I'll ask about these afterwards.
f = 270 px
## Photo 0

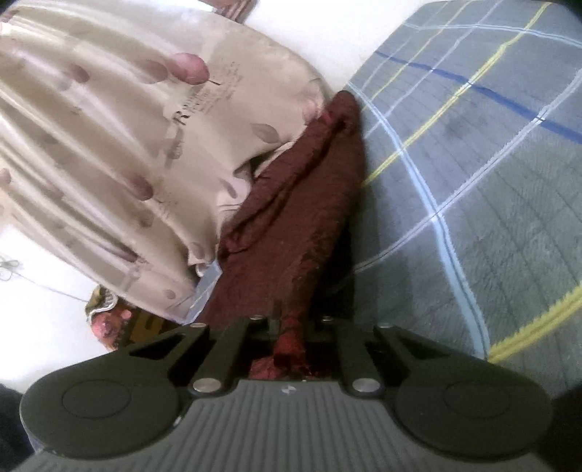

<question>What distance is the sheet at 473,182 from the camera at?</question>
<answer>About 138 mm.</answer>
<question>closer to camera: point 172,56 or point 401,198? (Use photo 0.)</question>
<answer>Point 401,198.</answer>
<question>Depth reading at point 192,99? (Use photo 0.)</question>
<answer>About 574 mm.</answer>
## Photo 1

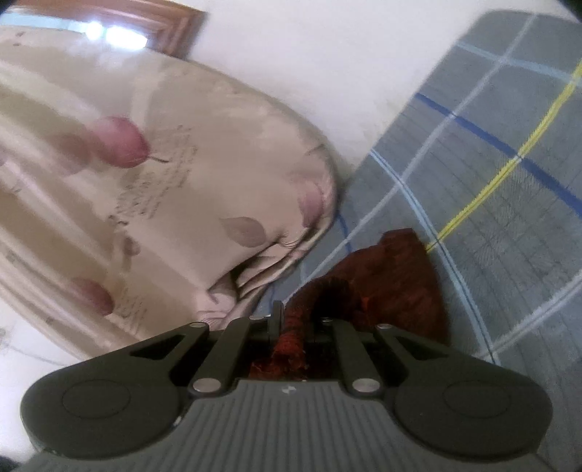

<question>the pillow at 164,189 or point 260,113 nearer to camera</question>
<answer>Point 260,113.</answer>
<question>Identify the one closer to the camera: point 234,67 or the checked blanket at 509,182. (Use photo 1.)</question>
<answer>The checked blanket at 509,182.</answer>
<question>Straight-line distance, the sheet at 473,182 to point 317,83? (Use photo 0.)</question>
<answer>About 532 mm.</answer>
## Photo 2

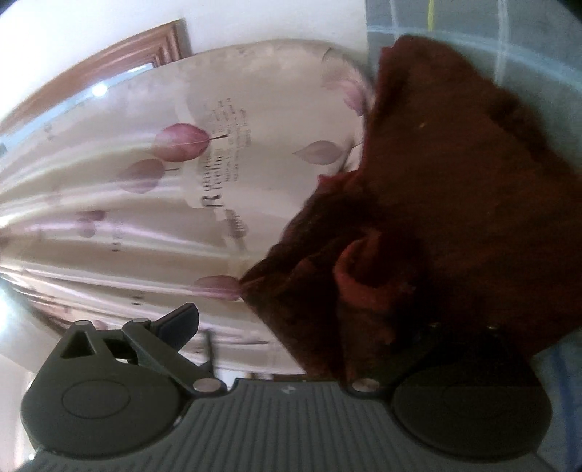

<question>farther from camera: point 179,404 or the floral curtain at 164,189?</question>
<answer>The floral curtain at 164,189.</answer>
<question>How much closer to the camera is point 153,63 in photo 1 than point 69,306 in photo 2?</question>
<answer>813 mm.</answer>
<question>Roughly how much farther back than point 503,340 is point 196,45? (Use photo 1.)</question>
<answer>About 177 mm.</answer>
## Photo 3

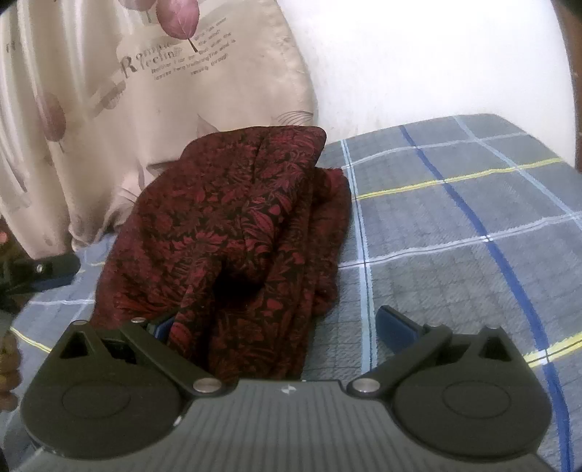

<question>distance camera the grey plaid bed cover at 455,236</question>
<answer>About 176 mm.</answer>
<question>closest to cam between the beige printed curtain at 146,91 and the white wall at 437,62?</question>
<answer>The white wall.</answer>
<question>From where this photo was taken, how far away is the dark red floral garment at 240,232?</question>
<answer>About 136 mm.</answer>
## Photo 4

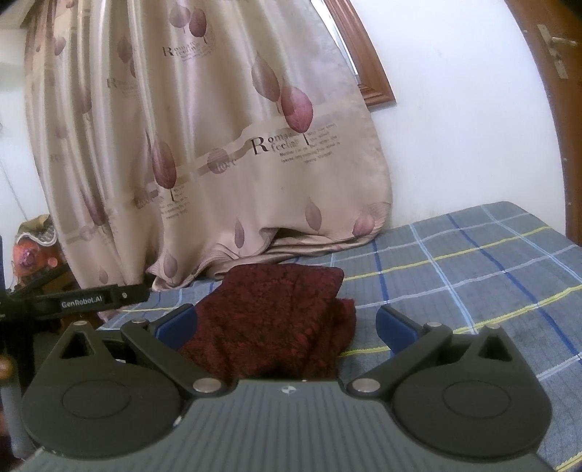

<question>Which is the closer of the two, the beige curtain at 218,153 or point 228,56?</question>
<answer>Point 228,56.</answer>
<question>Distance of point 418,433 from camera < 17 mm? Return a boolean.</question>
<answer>False</answer>
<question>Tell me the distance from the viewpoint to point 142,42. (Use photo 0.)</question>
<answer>About 493 mm.</answer>
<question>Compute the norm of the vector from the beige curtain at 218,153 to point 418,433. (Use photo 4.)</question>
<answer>About 792 mm.</answer>
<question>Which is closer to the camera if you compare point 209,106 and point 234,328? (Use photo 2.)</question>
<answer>Point 209,106.</answer>
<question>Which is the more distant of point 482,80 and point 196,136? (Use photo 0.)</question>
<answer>Point 196,136.</answer>
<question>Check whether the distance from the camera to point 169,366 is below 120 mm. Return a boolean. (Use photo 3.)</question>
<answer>True</answer>
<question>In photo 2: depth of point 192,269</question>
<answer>About 718 mm.</answer>
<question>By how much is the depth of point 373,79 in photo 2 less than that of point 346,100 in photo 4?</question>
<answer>236 mm.</answer>
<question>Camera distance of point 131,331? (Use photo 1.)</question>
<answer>About 560 mm.</answer>
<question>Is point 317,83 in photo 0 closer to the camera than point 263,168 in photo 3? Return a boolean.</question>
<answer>False</answer>
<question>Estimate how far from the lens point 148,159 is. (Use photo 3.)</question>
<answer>About 463 mm.</answer>
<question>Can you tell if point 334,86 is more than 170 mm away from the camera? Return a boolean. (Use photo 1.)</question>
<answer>True</answer>
